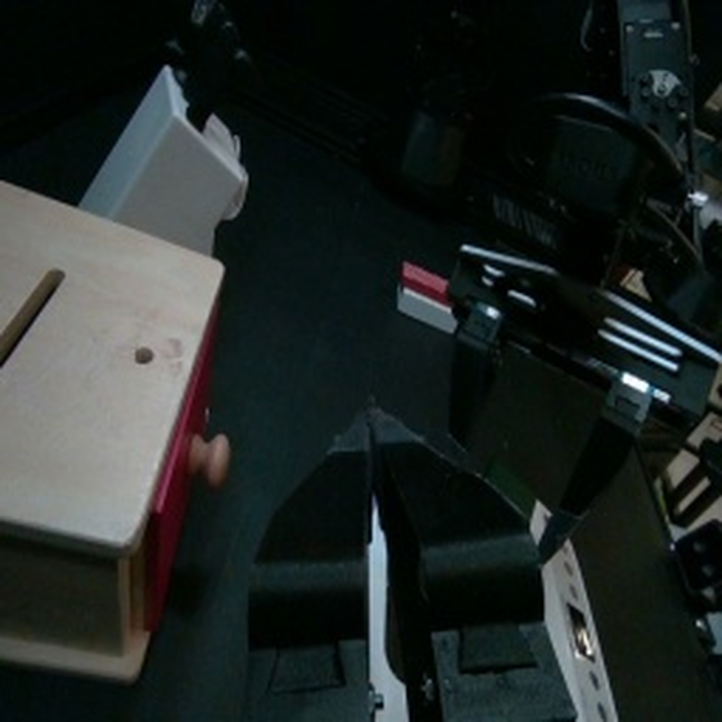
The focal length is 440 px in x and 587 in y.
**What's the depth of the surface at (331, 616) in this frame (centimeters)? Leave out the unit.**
6.3

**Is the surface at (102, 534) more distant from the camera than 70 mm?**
Yes

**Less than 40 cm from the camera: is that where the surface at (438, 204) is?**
No

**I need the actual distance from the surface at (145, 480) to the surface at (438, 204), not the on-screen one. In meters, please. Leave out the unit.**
0.584

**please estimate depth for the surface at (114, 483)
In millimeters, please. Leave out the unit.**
178

